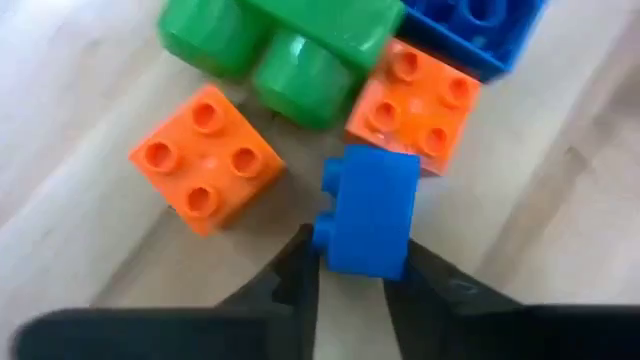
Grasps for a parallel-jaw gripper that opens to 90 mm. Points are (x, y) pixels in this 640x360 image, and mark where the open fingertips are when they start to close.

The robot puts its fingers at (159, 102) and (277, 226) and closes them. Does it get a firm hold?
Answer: Yes

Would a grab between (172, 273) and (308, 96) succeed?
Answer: No

